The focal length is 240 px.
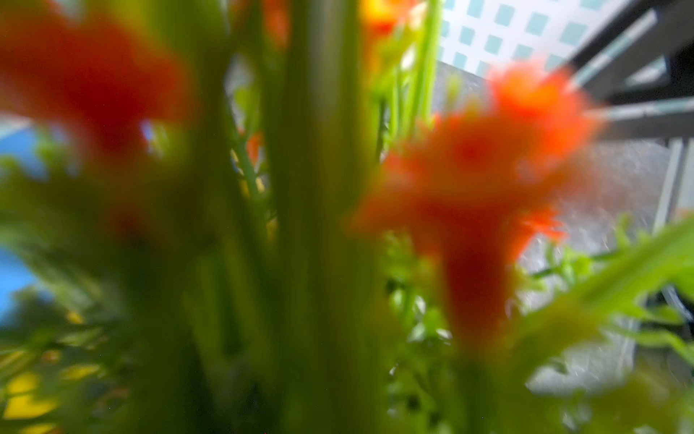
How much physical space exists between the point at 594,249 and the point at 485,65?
42.4 centimetres

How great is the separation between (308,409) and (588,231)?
1.363 ft

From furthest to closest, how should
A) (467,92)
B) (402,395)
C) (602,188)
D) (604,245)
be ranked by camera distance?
(467,92) → (602,188) → (604,245) → (402,395)

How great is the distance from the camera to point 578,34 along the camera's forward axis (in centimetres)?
41.9

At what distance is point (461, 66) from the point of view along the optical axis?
1.890 ft

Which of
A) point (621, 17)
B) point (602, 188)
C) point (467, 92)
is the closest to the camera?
point (621, 17)

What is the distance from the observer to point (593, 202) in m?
0.337

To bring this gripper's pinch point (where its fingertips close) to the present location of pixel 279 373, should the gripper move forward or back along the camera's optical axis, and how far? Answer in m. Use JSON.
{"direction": "back", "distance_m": 0.049}

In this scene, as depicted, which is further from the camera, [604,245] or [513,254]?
[604,245]

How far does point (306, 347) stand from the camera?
4.4cm

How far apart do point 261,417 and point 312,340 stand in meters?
0.034

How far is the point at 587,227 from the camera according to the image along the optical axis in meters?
0.318

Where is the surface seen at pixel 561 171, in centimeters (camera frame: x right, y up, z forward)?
(6.7, 1.2, 7.7)

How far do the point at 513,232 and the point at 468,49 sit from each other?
0.651 metres

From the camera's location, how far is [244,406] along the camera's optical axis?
0.156 feet

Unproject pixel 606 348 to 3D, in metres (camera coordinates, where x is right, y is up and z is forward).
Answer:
(0.264, -0.133, 0.250)

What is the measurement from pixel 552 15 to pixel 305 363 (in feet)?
2.069

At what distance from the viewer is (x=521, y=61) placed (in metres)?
0.494

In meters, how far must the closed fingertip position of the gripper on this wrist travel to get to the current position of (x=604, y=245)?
0.381

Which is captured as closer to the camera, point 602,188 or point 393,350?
point 393,350

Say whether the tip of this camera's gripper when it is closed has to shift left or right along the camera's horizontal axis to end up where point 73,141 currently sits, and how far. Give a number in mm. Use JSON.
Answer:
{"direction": "left", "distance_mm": 49}

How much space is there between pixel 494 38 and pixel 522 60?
0.234 ft

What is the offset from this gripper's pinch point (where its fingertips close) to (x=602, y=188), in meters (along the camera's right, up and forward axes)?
(0.361, 0.079, 0.252)

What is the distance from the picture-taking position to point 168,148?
0.148 ft

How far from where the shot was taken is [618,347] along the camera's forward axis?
249mm

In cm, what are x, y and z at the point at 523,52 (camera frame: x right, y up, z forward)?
(34.6, 29.5, 48.3)

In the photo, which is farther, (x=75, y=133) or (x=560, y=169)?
(x=560, y=169)
